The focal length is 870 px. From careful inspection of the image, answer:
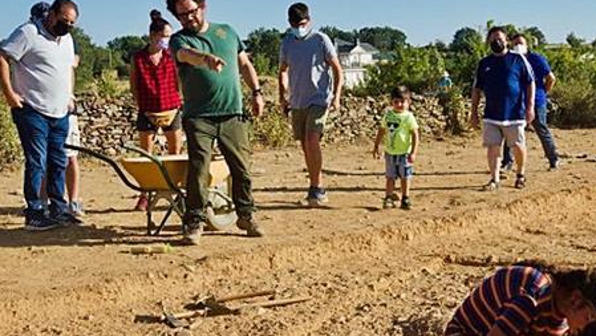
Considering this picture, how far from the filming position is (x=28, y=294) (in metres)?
5.46

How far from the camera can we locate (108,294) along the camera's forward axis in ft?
18.7

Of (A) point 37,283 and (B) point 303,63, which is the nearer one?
(A) point 37,283

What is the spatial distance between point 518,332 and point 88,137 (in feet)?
34.4

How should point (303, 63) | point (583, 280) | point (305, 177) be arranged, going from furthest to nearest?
point (305, 177) → point (303, 63) → point (583, 280)

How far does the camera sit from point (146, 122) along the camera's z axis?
8138mm

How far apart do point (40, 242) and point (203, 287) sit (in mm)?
1656

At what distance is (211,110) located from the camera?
656cm

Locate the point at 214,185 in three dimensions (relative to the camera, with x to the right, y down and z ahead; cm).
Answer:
(-66, 14, 696)

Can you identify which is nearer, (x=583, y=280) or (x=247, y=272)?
(x=583, y=280)

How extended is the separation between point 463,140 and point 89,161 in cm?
704

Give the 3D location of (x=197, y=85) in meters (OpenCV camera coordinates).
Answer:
(-0.75, -0.61, 6.54)

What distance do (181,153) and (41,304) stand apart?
149 inches

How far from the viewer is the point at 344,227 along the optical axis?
7.42 m

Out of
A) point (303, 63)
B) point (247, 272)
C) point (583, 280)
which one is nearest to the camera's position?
point (583, 280)

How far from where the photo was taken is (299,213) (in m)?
8.22

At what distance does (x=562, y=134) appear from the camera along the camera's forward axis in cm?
1703

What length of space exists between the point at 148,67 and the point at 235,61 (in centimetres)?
155

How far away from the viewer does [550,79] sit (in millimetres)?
11009

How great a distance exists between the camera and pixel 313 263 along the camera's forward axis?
6.75 m

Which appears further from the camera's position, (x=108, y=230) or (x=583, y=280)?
(x=108, y=230)

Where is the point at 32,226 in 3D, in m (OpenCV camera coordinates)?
(-2.19, 0.48, 7.31)

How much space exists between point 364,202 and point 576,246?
228cm
